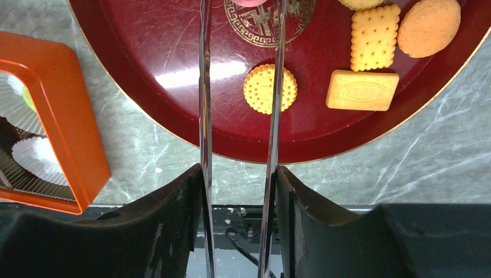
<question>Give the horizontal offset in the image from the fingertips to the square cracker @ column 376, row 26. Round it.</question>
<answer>right 0.10 meters</answer>
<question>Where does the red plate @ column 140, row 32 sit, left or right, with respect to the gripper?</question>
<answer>left</answer>
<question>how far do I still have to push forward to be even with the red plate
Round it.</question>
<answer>approximately 0.13 meters</answer>
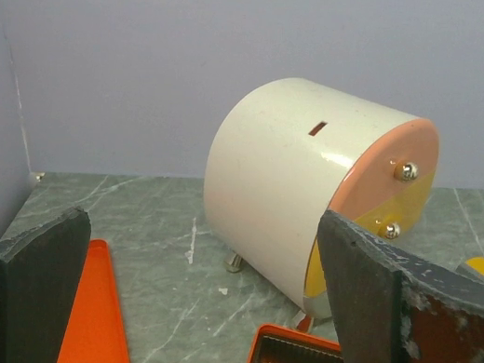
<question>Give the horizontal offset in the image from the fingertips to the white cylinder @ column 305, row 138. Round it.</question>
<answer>right 0.09 meters</answer>
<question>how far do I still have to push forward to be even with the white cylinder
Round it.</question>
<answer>approximately 0.19 meters</answer>
